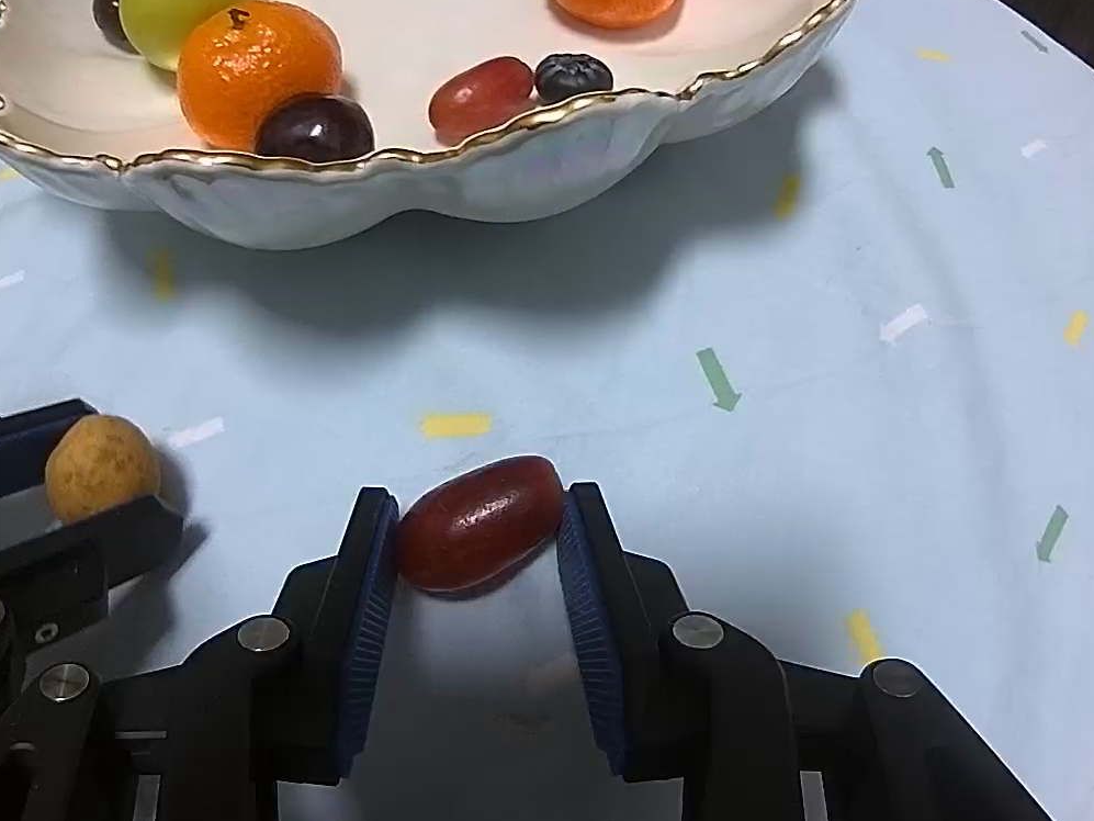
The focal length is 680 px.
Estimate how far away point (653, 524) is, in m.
0.127
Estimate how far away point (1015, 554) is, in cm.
10.9
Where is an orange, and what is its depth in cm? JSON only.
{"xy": [256, 55], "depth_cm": 15.9}
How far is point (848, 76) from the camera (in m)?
0.193
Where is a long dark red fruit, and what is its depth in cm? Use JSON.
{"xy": [475, 525], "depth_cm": 11.2}
